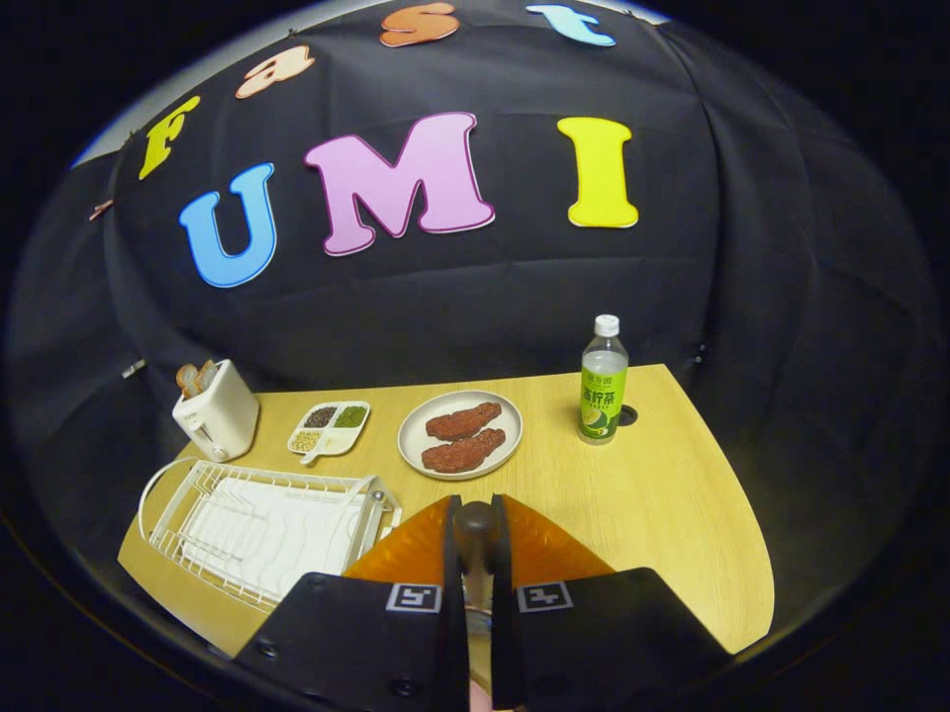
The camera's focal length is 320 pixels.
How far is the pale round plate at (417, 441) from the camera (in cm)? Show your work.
Physical span ≈ 19.5 cm
Edge pixels: (398, 435), (521, 435)
Span in the image = 521 - 398 = 123 px
Depth = focal length · physical span / span in the image = 320 · 19.5 / 123 = 50.7 cm
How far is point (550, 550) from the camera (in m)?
0.090
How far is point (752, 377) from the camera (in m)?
0.559
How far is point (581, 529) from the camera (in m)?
0.323
